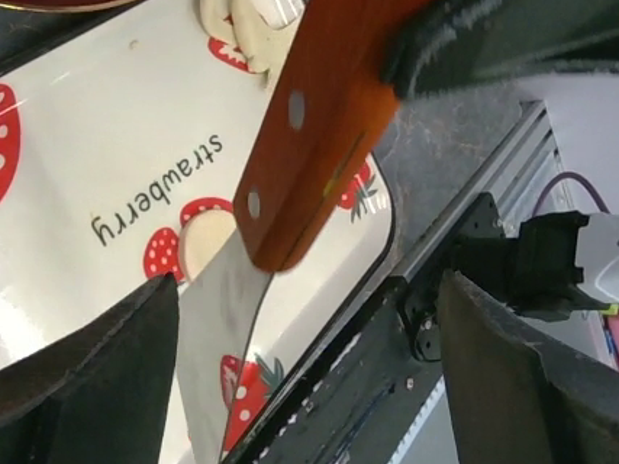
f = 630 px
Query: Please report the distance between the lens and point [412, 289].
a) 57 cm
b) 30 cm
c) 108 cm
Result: a
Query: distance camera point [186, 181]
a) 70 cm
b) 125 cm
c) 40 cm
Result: c
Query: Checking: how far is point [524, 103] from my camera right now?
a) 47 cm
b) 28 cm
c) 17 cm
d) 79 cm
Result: d
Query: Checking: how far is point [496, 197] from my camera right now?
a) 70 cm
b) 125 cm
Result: a
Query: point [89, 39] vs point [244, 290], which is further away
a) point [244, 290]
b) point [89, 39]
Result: b
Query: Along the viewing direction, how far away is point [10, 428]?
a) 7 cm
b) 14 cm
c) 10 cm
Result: a
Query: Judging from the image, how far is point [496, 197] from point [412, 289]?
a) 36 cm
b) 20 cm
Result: b
